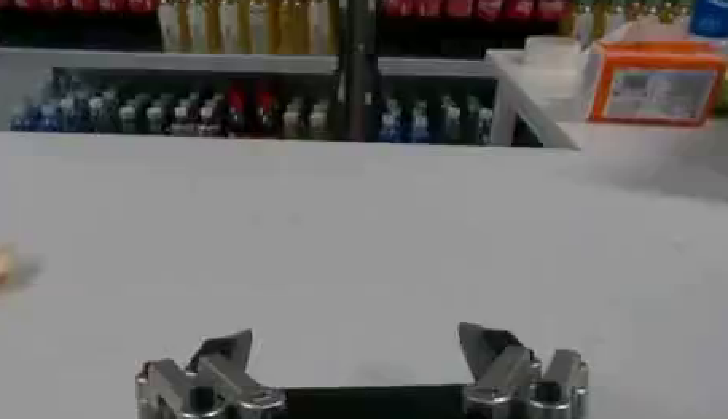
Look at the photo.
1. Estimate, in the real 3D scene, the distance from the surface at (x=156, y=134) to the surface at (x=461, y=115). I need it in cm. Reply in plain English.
The surface at (x=156, y=134) and the surface at (x=461, y=115) are 79.1 cm apart.
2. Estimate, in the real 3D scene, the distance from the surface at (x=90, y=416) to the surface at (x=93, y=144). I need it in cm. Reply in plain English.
The surface at (x=90, y=416) and the surface at (x=93, y=144) are 40.0 cm apart.
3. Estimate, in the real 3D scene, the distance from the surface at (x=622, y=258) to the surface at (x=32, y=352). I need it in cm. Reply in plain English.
The surface at (x=622, y=258) and the surface at (x=32, y=352) are 40.9 cm apart.
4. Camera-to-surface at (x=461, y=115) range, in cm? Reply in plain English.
The surface at (x=461, y=115) sits 136.4 cm from the camera.
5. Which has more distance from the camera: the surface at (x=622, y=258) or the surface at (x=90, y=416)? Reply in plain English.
Of the surface at (x=90, y=416) and the surface at (x=622, y=258), the camera is farther from the surface at (x=622, y=258).
